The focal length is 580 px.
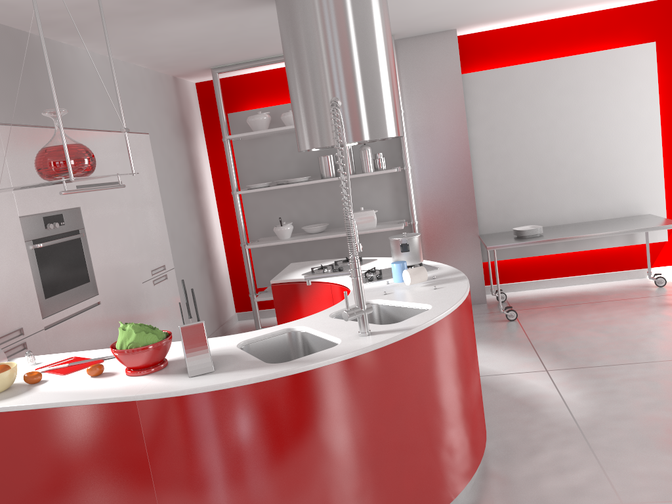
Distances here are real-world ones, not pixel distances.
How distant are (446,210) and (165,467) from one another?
4120mm

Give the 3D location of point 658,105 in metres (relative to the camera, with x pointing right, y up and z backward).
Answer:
(2.90, 1.32, -5.24)

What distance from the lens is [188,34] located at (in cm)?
413

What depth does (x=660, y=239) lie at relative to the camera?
17.8ft

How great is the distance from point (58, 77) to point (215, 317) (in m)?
2.84

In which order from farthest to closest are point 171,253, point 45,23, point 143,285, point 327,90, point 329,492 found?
point 171,253
point 143,285
point 45,23
point 327,90
point 329,492

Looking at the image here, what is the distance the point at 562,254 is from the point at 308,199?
2.62 metres

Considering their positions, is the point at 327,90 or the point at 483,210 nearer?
the point at 327,90

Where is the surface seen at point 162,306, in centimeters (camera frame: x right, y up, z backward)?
(-143, -45, -480)

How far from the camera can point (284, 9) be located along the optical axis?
10.6 feet

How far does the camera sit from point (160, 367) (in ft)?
7.21

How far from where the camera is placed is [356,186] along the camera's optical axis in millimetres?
5753

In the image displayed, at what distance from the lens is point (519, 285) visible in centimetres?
596

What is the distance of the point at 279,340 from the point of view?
2.51 m

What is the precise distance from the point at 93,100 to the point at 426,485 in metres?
3.43

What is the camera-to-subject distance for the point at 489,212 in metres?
5.61

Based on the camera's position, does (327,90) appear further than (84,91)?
No

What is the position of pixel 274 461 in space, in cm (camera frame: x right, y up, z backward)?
(-21, -73, -202)

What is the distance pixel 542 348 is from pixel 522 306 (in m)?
1.19

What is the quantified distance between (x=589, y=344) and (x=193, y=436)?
324 cm

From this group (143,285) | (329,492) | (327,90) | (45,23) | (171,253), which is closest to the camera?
(329,492)

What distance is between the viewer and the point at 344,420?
2.08 m
